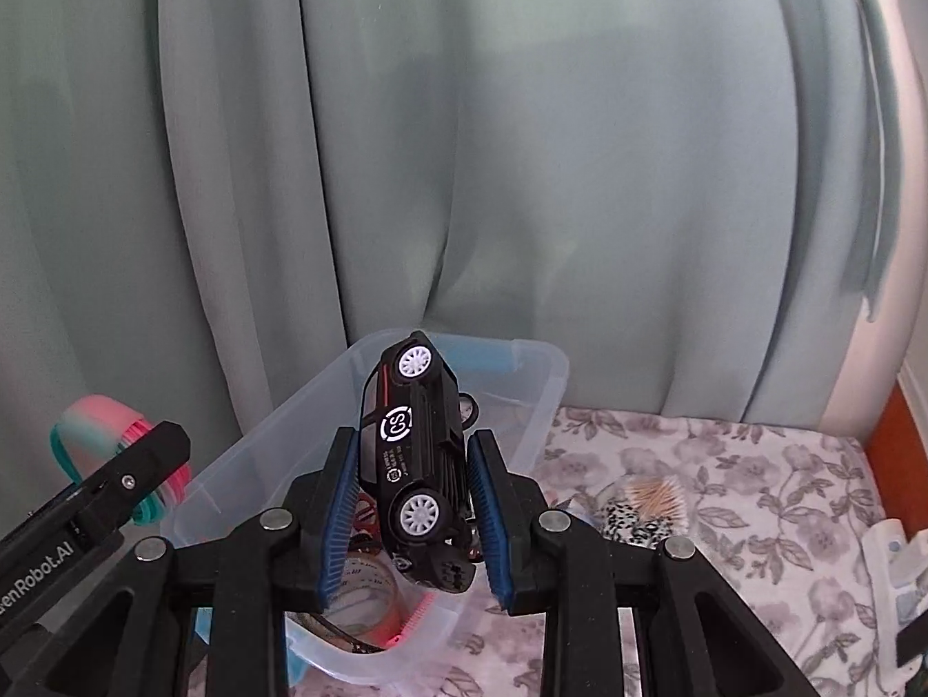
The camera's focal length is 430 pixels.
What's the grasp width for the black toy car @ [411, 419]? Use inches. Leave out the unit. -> 1.0
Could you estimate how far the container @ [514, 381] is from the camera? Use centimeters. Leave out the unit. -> 38.2
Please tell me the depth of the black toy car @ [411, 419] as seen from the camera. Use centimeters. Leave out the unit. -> 10.5
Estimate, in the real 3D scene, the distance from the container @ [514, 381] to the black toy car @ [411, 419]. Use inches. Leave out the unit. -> 11.6
